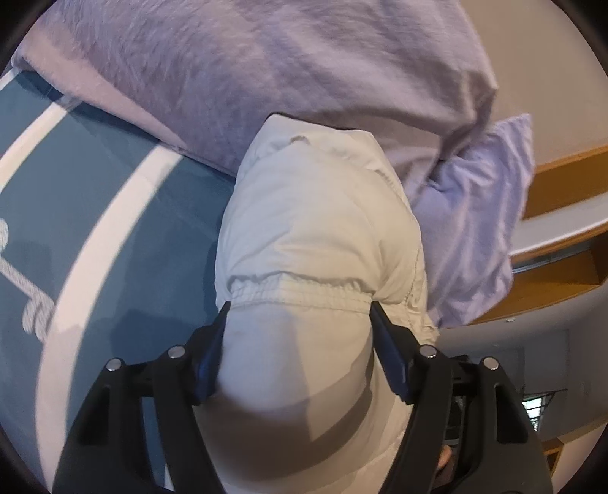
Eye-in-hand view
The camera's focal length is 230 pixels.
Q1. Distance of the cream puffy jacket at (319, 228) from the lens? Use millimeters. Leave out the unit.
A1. 98

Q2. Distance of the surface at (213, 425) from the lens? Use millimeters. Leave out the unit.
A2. 74

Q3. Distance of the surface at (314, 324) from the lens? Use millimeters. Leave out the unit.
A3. 90

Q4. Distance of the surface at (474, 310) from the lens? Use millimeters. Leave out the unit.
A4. 483

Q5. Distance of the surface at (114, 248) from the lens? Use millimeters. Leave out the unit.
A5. 137

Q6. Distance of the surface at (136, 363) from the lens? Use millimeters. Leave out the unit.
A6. 128

